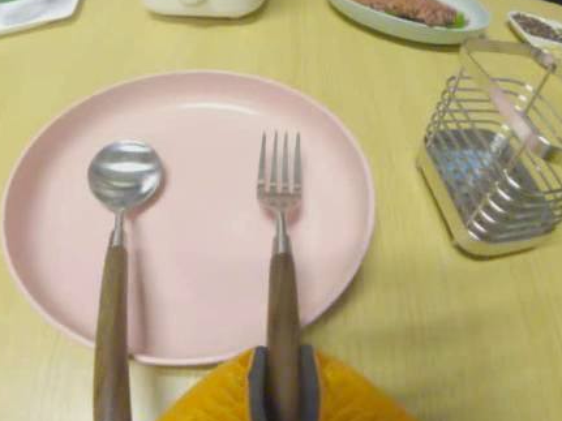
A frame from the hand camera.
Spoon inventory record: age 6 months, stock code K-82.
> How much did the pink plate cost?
Can't tell the price of the plate from the photo.
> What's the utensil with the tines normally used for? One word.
Eating
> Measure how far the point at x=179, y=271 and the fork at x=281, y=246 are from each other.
0.056 meters
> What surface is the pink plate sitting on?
A light, yellowish wood-look tabletop
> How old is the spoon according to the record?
The spoon is 6 months old.
